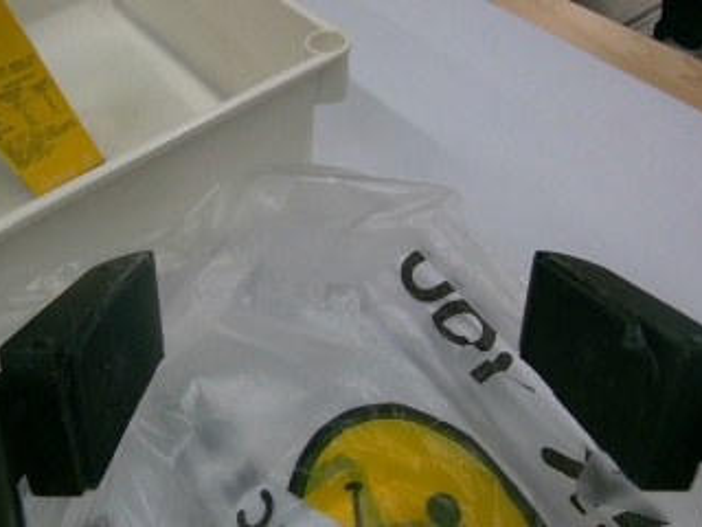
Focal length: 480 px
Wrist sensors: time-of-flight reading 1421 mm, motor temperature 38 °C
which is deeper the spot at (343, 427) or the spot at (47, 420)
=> The spot at (343, 427), by depth.
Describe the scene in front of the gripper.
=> A crinkled, see-through plastic bag with black lettering and a yellow smiley face lies between two dark gripper fingers. Behind it, an off-white plastic bin holding a yellow printed package sits on a pale surface. A strip of light wood is visible in the top right corner.
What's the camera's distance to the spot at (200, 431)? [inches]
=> That's 6.8 in.
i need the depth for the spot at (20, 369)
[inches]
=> It's about 2.4 in away.
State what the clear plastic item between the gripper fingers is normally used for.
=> Carrying or holding items
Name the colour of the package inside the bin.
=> Yellow
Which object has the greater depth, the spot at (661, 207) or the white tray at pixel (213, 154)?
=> My answer is the spot at (661, 207).
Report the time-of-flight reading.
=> 1421 mm
